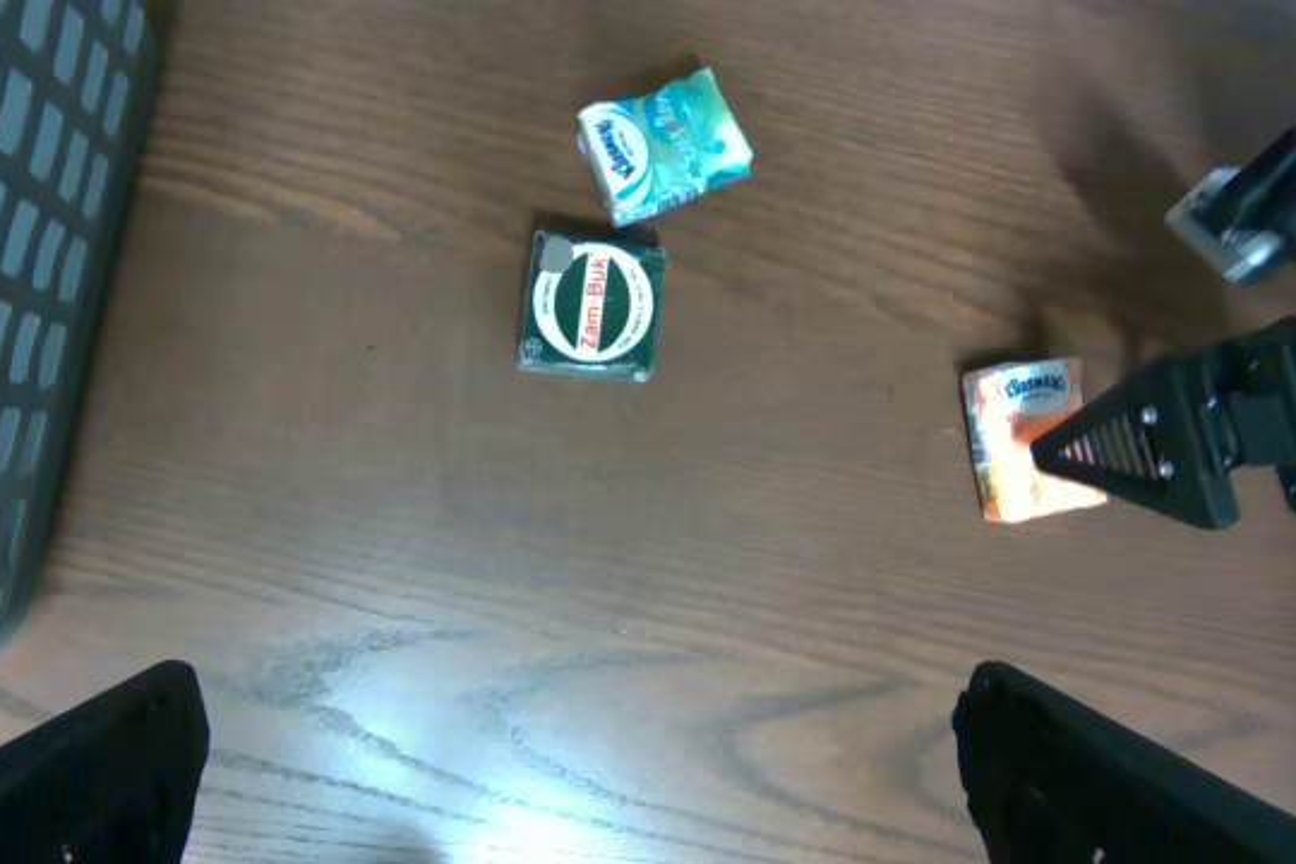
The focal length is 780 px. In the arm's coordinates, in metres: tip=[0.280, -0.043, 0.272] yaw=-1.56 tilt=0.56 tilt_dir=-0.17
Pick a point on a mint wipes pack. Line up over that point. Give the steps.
Mint wipes pack: pixel (661, 142)
Going straight down, the gripper lands at: (505, 558)
Error right in the image: about 0.065 m
Error up in the image: about 0.192 m
Image right, in the arm's axes = (cos(yaw), sin(yaw)) = (cos(-1.56), sin(-1.56)) = (0.011, -1.000)
Image up, in the arm's axes = (-sin(yaw), cos(yaw)) = (1.000, 0.011)
Move = error right * image right + error up * image up = 0.065 * (0.011, -1.000) + 0.192 * (1.000, 0.011) = (0.193, -0.063) m
Goal = tip + move = (0.280, -0.043) + (0.193, -0.063) = (0.473, -0.106) m
Length of the move = sqrt(0.193^2 + (-0.063)^2) = 0.203 m
Lined up already (within 0.02 m)? 0.203 >= 0.02, so no
